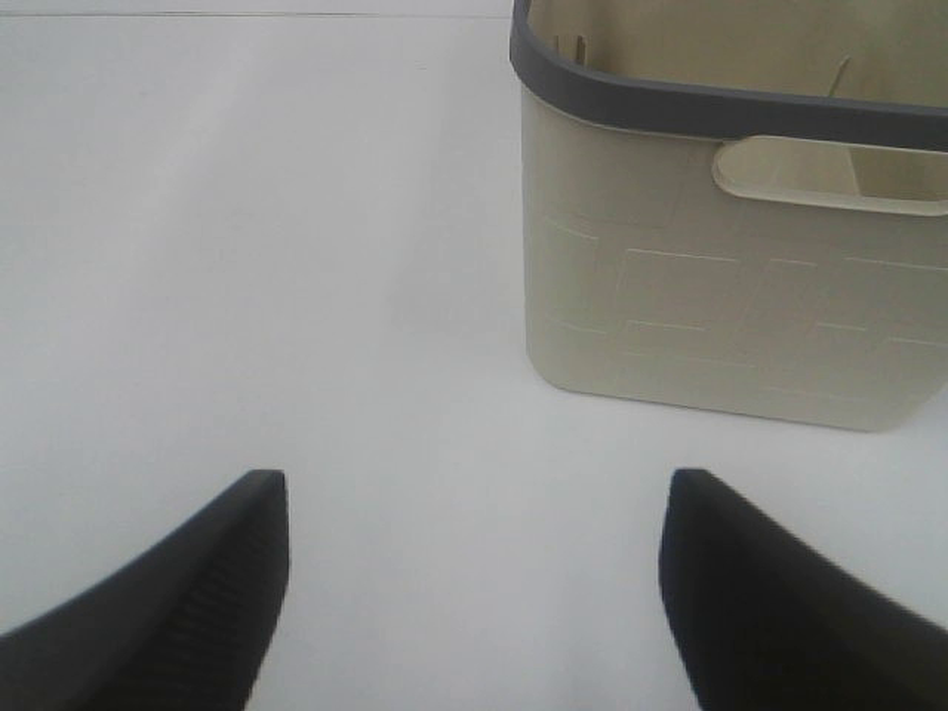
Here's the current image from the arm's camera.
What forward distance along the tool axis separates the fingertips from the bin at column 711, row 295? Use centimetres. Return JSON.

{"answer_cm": 20.7}

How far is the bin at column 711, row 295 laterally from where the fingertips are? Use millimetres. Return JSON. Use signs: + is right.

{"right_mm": 108}

